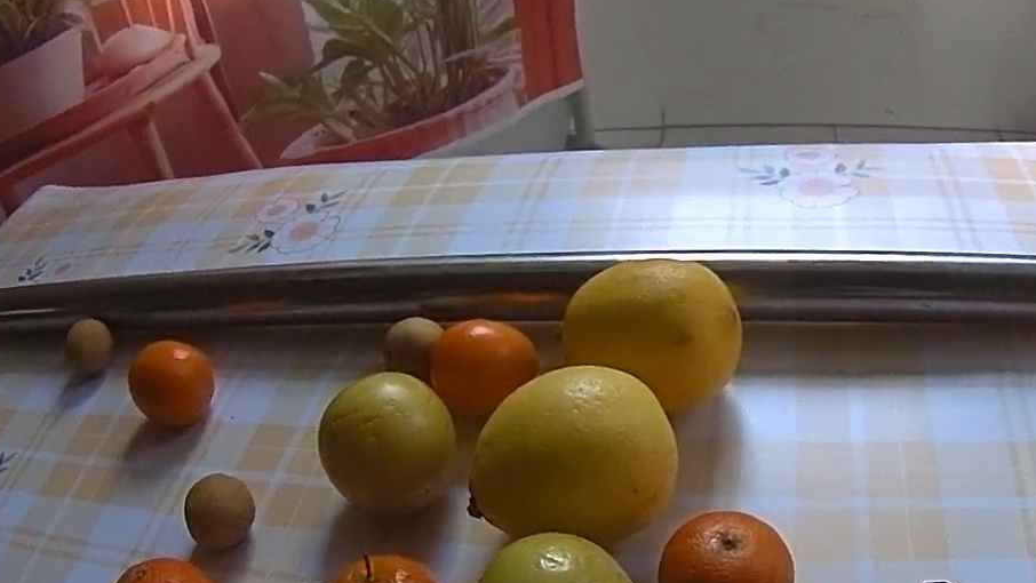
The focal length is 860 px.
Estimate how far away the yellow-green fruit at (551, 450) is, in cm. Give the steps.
Actual span ≈ 5.9 cm
Edge pixels: (477, 443), (678, 464)
Apparent span = sqrt((678 - 477)^2 + (464 - 443)^2) = 202 px
Distance = focal length * actual span / apparent span = 860 * 5.9 / 202 = 25.1 cm
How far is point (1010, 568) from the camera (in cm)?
24.2
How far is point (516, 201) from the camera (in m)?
0.43
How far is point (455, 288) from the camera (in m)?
0.34
